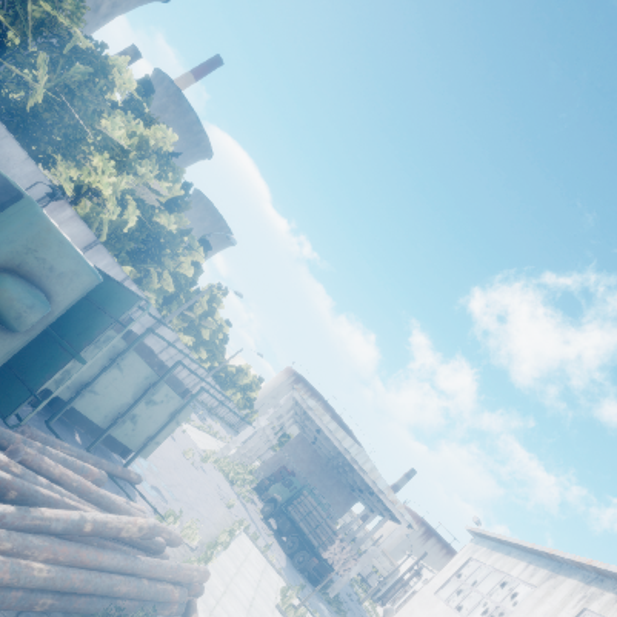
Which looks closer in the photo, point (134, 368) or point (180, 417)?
point (134, 368)

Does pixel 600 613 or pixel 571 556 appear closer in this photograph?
pixel 600 613

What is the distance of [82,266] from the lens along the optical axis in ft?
30.9

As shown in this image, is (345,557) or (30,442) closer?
(30,442)

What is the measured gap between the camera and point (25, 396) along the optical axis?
366 inches

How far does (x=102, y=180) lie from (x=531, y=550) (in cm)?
1775

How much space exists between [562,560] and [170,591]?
10.9 meters

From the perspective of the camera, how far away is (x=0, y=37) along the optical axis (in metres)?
13.8

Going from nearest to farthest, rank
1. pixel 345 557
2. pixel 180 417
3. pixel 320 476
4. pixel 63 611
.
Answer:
pixel 63 611 → pixel 180 417 → pixel 345 557 → pixel 320 476

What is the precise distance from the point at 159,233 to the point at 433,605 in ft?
63.0

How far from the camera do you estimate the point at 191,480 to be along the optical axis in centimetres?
2231

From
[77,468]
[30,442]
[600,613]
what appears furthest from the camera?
[600,613]

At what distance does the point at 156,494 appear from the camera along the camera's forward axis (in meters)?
15.5

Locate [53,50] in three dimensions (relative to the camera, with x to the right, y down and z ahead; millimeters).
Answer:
(-6034, -5995, 13385)

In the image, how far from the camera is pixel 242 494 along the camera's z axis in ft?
115

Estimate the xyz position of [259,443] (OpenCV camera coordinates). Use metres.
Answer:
(-4.88, 14.06, 48.95)

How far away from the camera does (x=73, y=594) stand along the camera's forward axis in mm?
6646

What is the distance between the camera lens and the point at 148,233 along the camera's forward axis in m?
23.6

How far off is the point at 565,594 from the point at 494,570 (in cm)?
455

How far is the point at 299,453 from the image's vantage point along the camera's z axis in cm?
5613

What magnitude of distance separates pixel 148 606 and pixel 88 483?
8.07 feet

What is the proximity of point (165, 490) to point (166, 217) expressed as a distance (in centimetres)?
1384

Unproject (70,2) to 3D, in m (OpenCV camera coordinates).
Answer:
(-5.58, -7.07, 13.42)
